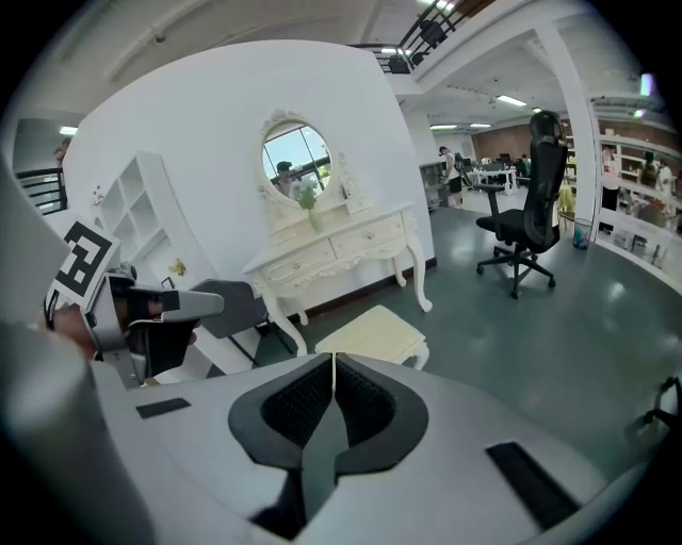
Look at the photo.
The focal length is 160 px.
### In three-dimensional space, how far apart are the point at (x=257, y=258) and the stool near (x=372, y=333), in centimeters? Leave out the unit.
75.2

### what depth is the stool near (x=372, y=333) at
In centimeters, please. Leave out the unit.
58.0

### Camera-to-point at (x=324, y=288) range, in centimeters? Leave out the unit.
137.0

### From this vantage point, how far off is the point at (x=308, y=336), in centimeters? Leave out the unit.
124.9

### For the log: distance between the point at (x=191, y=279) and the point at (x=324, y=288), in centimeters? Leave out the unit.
102.4

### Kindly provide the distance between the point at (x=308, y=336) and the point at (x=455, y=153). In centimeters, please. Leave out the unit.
536.9

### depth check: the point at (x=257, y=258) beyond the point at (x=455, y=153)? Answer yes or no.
No.

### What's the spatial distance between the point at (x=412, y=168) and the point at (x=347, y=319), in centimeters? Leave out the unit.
131.3

